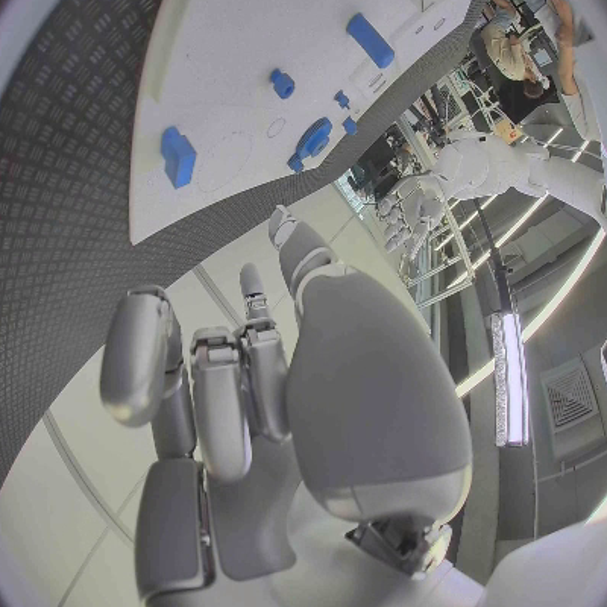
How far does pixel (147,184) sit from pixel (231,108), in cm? 7.6 cm
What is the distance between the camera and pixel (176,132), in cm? 9.7 cm
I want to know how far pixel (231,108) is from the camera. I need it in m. 0.121 m
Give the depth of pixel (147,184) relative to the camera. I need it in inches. 4.5 in
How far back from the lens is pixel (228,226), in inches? 13.5 in
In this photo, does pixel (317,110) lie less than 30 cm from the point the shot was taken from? yes
